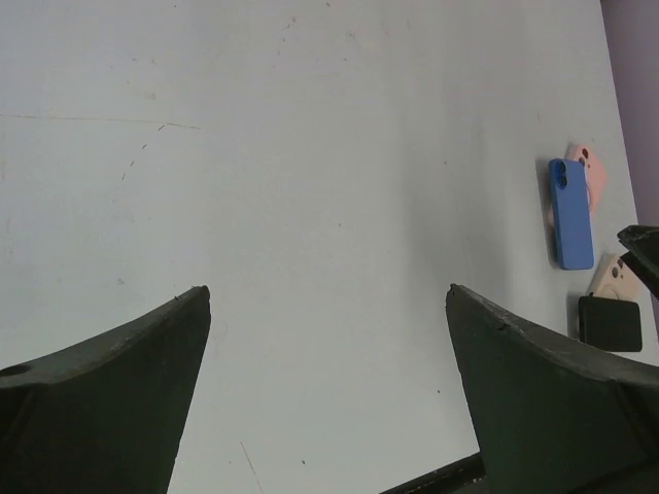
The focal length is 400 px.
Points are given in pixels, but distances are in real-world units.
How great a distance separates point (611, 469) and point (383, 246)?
31.7 centimetres

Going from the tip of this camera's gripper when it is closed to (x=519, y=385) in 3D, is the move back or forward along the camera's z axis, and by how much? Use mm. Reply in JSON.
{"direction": "back", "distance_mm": 57}

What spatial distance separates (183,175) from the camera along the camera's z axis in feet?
0.963

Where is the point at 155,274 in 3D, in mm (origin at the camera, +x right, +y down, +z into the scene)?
(-122, 16, 275)

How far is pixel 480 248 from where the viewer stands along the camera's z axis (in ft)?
1.479

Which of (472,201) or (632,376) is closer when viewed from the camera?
(632,376)

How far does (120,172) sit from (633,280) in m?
0.681

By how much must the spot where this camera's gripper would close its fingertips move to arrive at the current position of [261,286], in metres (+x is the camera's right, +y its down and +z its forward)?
(-0.054, 0.011, 0.164)

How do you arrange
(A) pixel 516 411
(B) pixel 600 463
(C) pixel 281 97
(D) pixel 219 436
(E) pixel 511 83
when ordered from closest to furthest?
(B) pixel 600 463, (A) pixel 516 411, (D) pixel 219 436, (C) pixel 281 97, (E) pixel 511 83

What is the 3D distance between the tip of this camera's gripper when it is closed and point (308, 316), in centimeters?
18.6

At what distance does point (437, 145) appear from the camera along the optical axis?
438mm

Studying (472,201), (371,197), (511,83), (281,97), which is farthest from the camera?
(511,83)

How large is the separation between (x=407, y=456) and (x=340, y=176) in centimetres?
26.2

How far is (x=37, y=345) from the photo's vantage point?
236mm

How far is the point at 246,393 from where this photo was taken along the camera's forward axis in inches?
11.68

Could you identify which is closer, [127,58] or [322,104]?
[127,58]

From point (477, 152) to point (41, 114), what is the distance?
417 mm

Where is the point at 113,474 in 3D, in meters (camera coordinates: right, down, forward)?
(-0.047, 0.048, 0.085)

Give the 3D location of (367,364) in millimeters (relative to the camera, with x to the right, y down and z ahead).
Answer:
(30, 101, 354)

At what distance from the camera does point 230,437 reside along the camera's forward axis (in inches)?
11.26

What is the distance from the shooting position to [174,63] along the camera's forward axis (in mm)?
300

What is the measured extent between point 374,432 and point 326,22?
0.380 meters

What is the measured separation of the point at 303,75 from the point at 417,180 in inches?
6.01

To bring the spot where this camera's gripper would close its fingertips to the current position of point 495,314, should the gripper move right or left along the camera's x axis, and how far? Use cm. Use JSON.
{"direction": "right", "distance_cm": 4.7}

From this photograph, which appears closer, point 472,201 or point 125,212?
point 125,212

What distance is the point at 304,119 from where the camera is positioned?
0.354 metres

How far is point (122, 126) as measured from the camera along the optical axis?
27.5 centimetres
